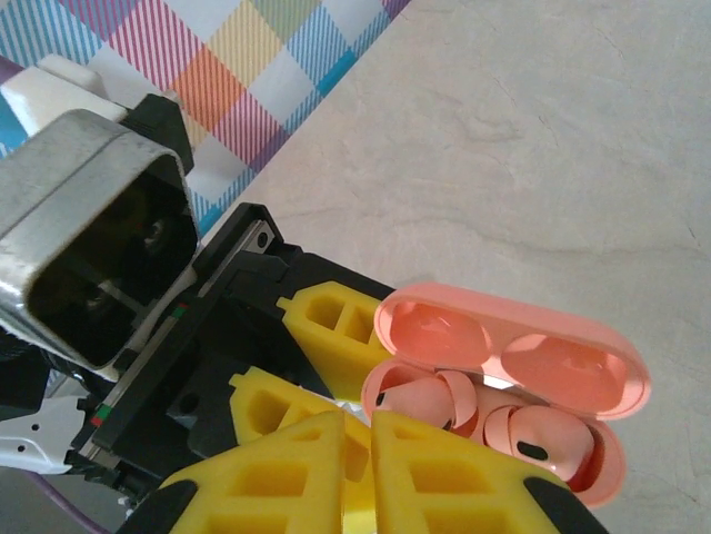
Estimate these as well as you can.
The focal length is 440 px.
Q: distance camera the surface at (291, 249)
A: Its depth is about 17 centimetres.
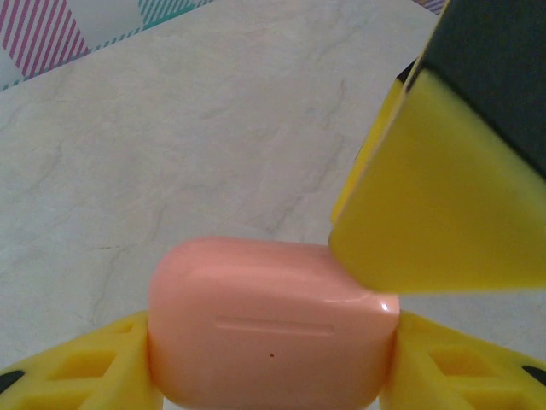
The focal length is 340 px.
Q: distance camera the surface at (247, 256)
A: Its depth is about 7 centimetres.
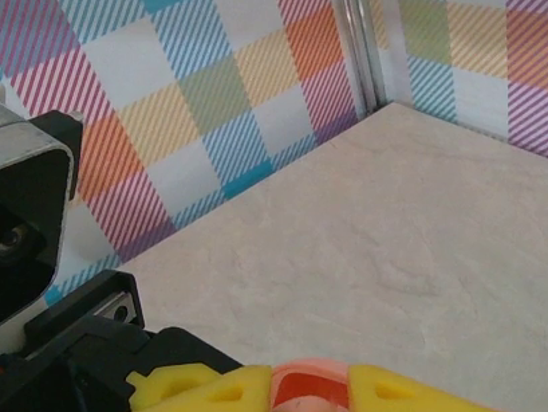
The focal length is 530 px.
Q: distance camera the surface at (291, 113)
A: Its depth is about 80 centimetres.
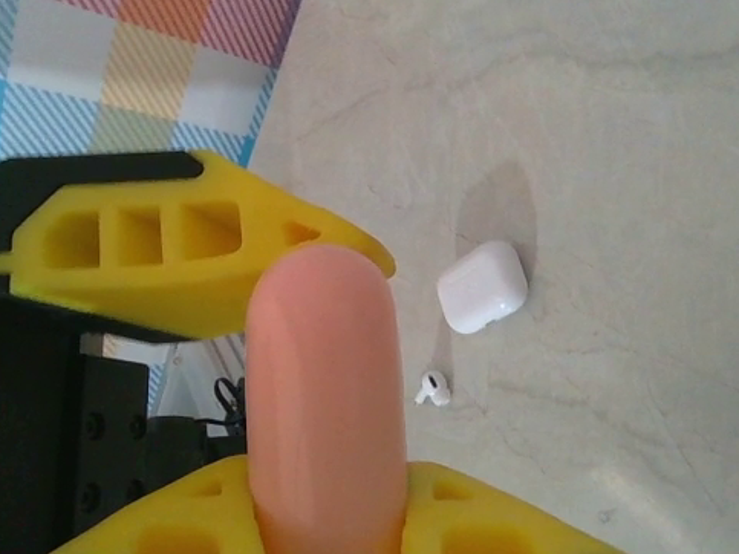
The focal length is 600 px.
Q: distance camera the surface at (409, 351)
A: Its depth is about 43 centimetres.
